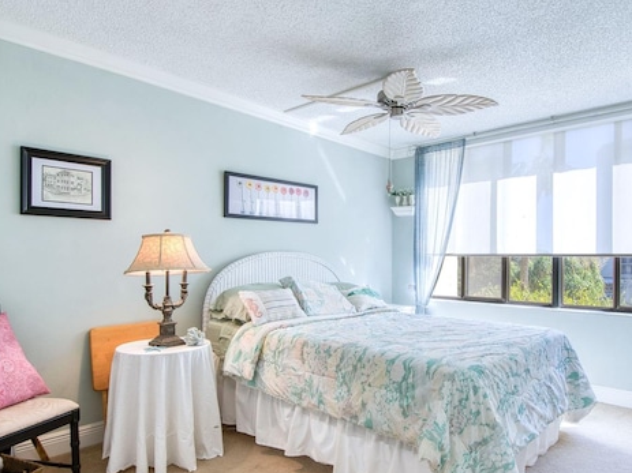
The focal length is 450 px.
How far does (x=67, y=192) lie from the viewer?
3.12 m

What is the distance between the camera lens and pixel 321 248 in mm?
4854

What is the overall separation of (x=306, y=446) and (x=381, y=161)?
12.3 feet

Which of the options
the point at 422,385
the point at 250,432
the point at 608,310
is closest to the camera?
the point at 422,385

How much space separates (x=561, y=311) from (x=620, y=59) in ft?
7.67

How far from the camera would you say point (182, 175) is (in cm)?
373

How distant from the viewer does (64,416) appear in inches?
95.8

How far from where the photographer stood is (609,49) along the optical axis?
113 inches

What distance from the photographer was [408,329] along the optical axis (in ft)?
10.5

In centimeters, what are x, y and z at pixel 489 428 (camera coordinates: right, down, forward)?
(80, 88, 198)

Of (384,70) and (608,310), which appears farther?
(608,310)

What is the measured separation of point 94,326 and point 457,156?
13.0ft

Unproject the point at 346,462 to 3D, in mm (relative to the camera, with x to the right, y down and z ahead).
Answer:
(173, 1277, 2499)

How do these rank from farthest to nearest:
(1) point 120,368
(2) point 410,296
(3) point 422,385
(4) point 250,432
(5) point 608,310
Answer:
1. (2) point 410,296
2. (5) point 608,310
3. (4) point 250,432
4. (1) point 120,368
5. (3) point 422,385

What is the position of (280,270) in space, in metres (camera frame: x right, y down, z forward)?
(-0.33, 0.33, 4.33)

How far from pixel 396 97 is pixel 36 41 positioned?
230 centimetres

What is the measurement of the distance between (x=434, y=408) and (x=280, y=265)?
8.18ft

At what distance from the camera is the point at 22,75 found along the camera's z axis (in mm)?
2997

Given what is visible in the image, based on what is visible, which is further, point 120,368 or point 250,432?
point 250,432

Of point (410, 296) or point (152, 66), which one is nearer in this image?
point (152, 66)

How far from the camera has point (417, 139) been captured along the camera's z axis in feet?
17.3

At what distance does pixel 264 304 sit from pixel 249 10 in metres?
2.00

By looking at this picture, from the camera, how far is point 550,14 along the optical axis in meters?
2.49
